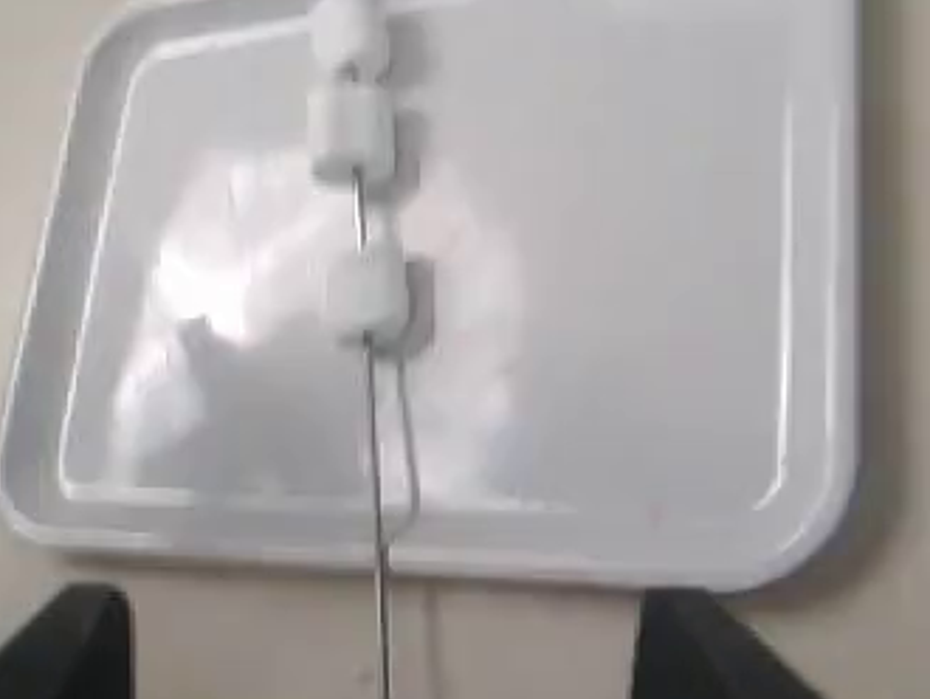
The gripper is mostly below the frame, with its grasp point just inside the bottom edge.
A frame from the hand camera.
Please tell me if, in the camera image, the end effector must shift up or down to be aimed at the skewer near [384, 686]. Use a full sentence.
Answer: As shown by the wrist cam, the gripper reaches the skewer near [384, 686] in aim by moving down.
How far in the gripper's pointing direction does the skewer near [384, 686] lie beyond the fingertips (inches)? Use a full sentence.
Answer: The skewer near [384, 686] lies ahead of the gripper tips, along the gripper axis, by 7.6 in.
